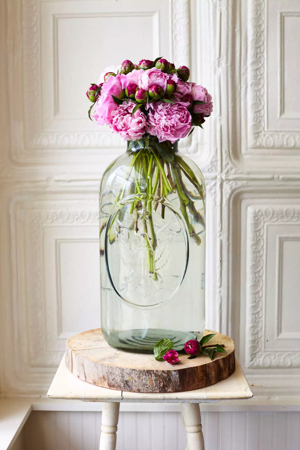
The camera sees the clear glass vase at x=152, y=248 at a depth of 148.3cm.
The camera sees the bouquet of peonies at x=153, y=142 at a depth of 146.4cm.
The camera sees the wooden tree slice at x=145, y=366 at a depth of 139.7cm.
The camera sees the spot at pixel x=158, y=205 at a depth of 147.3cm.
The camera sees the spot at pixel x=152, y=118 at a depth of 139.4cm.
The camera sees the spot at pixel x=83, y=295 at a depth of 196.6cm.
